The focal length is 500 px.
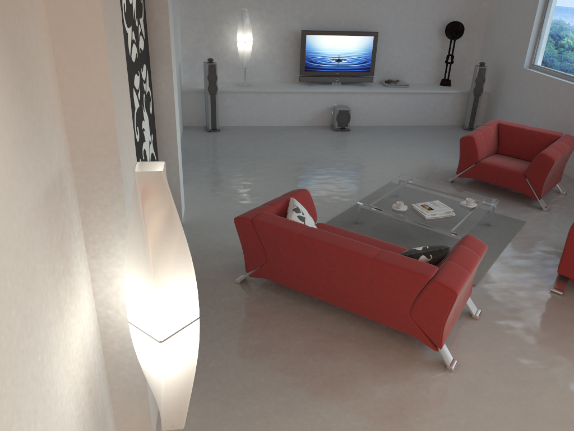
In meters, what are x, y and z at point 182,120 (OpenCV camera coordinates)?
(-1.77, -1.60, 8.42)

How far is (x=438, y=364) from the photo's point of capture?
3533mm

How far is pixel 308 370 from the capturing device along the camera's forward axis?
3440 mm

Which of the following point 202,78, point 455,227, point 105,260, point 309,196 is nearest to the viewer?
point 105,260

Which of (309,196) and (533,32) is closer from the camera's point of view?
(309,196)

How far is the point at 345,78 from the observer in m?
8.98

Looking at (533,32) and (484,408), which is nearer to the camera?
(484,408)

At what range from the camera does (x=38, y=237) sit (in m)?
1.70

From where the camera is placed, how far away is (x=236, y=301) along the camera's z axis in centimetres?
413

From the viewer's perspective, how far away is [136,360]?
8.53 ft

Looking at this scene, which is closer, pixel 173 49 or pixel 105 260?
pixel 105 260

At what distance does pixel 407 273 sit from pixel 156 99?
294cm

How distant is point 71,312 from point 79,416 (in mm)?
466

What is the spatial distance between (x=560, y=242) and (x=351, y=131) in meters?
4.27

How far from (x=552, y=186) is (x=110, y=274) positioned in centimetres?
573

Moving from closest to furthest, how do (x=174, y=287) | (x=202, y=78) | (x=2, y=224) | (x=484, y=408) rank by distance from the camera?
(x=2, y=224) → (x=174, y=287) → (x=484, y=408) → (x=202, y=78)

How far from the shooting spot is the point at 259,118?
8735 mm

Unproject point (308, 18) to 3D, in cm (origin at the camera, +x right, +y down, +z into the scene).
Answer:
(37, -343, 868)

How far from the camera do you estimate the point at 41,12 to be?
5.86ft

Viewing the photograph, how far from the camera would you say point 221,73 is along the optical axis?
890 centimetres

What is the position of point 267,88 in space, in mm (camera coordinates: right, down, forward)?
(-341, -2168, 8527)

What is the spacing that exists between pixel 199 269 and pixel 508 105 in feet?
21.2

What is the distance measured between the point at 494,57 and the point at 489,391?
721 cm
